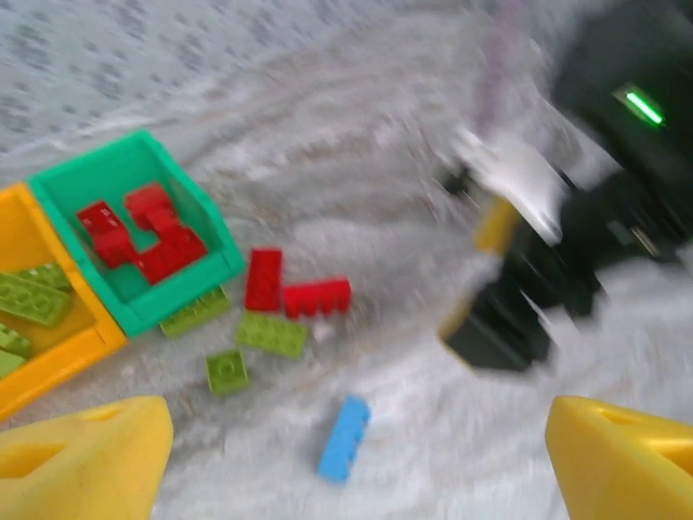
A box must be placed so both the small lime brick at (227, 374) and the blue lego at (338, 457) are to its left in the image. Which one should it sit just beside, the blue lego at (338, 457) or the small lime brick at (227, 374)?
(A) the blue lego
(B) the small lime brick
A
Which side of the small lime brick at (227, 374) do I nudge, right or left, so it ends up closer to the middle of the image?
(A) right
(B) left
B
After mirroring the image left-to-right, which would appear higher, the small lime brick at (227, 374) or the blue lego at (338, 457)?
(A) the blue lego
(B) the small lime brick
B
